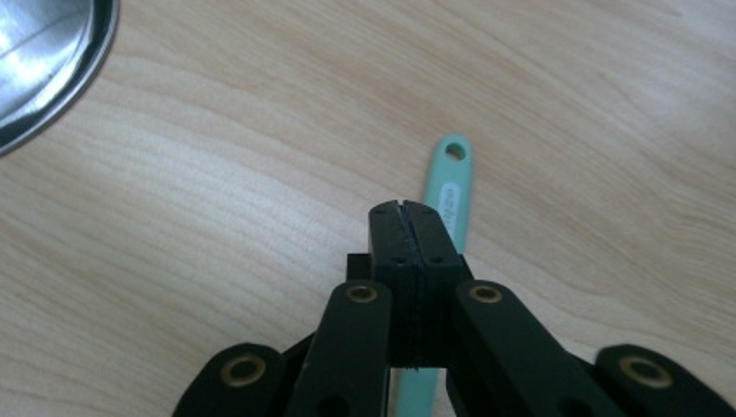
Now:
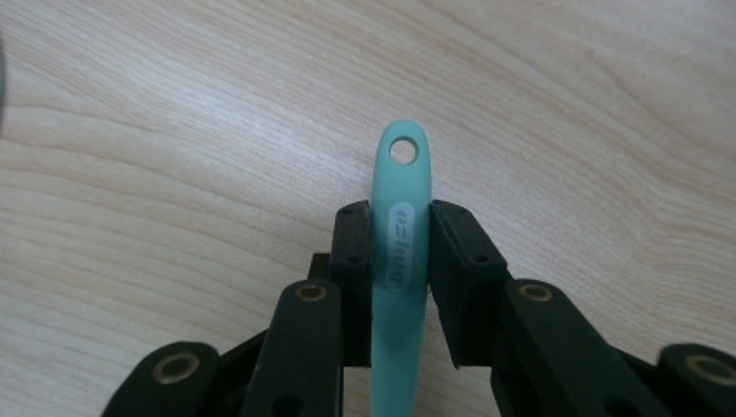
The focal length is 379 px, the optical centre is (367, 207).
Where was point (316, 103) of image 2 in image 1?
[379, 83]
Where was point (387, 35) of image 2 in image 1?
[441, 42]
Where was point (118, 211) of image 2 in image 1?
[193, 147]
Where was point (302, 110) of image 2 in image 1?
[367, 87]
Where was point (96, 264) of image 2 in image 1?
[162, 191]
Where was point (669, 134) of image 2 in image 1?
[672, 141]
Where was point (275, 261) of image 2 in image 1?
[331, 206]
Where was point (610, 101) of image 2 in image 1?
[621, 111]
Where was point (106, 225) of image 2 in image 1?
[179, 157]
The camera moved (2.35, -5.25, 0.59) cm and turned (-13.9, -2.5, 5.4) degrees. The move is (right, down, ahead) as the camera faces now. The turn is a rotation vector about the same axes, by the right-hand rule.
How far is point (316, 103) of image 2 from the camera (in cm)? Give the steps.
In image 1: (379, 83)
Lens distortion: small
Corrected for the turn = (379, 83) rotated by (13.9, 2.5, -5.4) degrees = (380, -32)
Parallax in y = -32 - 103 = -135 px
Pixels from centre = -32 - 207 = -239 px
Depth = (focal length · move down - pixels from centre · move ahead) / parallax = (379 · (-5.25) - (-239) · 0.59) / (-135) = (-1989.75 - (-141.01)) / (-135) = -1848.74 / (-135) = 13.7 cm
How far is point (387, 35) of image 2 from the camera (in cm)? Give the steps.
In image 1: (441, 42)
Lens distortion: small
Corrected for the turn = (441, 42) rotated by (13.9, 2.5, -5.4) degrees = (448, -94)
Parallax in y = -94 - 35 = -129 px
Pixels from centre = -94 - 207 = -301 px
Depth = (focal length · move down - pixels from centre · move ahead) / parallax = (379 · (-5.25) - (-301) · 0.59) / (-129) = (-1989.75 - (-177.59)) / (-129) = -1812.16 / (-129) = 14.0 cm
